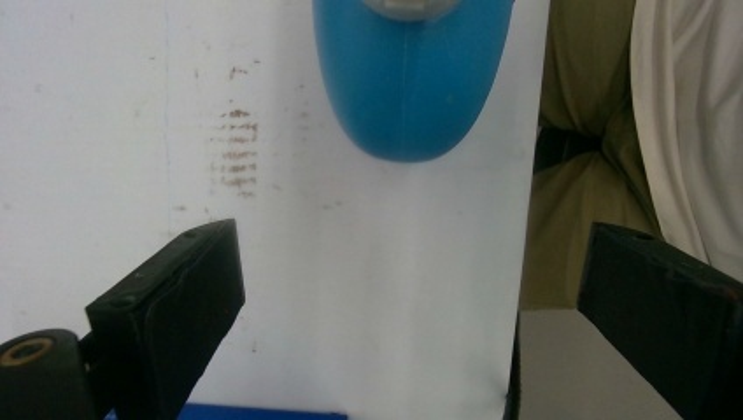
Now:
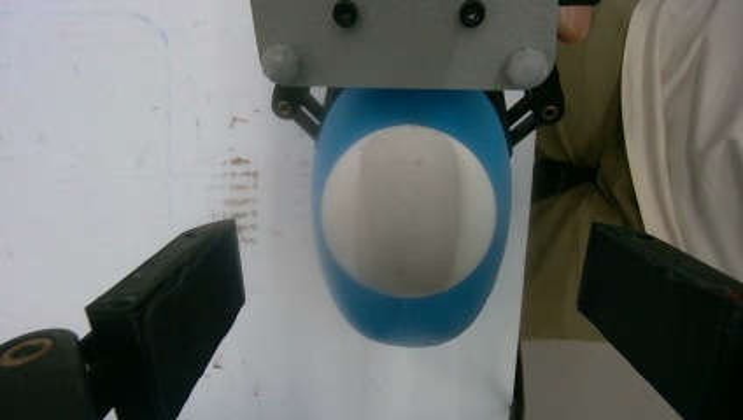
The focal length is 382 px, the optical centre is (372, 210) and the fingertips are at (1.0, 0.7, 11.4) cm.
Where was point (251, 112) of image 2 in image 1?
[251, 63]
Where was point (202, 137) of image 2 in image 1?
[201, 88]
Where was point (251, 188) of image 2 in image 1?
[250, 140]
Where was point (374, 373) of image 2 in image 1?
[374, 330]
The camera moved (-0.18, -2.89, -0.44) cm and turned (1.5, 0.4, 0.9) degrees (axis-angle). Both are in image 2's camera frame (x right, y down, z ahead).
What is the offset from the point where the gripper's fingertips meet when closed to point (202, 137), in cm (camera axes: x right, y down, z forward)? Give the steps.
Same point in image 1: (201, 88)
Lens distortion: small
Without the rotation = (201, 88) rotated by (-1.5, -0.4, -0.9) degrees = (197, 101)
Shift in y = 101 - 137 = -36 px
Pixels from centre = 101 - 210 = -109 px
Depth = (focal length * move down - pixels from centre * move ahead) / shift = (382 * (-2.89) - (-109) * (-0.44)) / (-36) = (-1103.98 - 47.96) / (-36) = -1151.94 / (-36) = 32.0 cm
Right of the camera = (x - centre x) * depth / focal length = (202 - 372) * 32.0 / 382 = -14.2 cm
Down from the camera = (y - centre y) * depth / focal length = (137 - 210) * 32.0 / 382 = -6.1 cm
Offset = (right, down, depth) - fingertips = (-14.2, -6.1, 32.0) - (1.0, 0.7, 11.4) = (-15.2, -6.8, 20.6) cm
Would the fingertips close on that exact spot? no
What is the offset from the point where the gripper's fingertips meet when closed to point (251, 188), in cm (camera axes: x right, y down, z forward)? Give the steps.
Same point in image 1: (250, 140)
Lens distortion: small
Without the rotation = (250, 140) rotated by (-1.5, -0.4, -0.9) degrees = (247, 152)
Shift in y = 152 - 188 = -36 px
Pixels from centre = 152 - 210 = -58 px
Depth = (focal length * move down - pixels from centre * move ahead) / shift = (382 * (-2.89) - (-58) * (-0.44)) / (-36) = (-1103.98 - 25.52) / (-36) = -1129.5 / (-36) = 31.4 cm
Right of the camera = (x - centre x) * depth / focal length = (251 - 372) * 31.4 / 382 = -9.9 cm
Down from the camera = (y - centre y) * depth / focal length = (188 - 210) * 31.4 / 382 = -1.8 cm
Offset = (right, down, depth) - fingertips = (-9.9, -1.8, 31.4) - (1.0, 0.7, 11.4) = (-10.9, -2.5, 20.0) cm
Would the fingertips close on that exact spot? no
